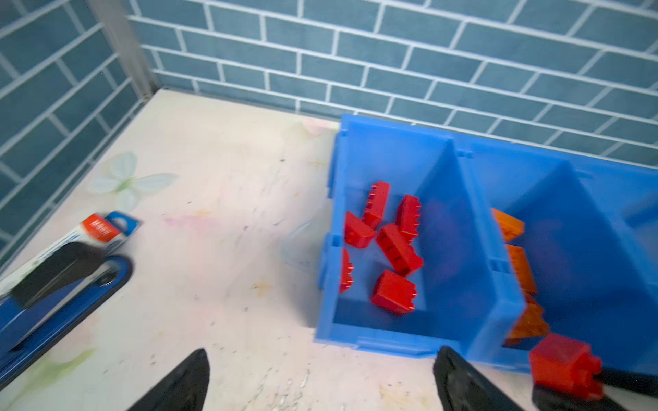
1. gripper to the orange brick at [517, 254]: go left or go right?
Right.
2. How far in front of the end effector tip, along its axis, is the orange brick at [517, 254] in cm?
19.9 centimetres.
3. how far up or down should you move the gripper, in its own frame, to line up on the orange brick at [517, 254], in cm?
9.4 centimetres down.
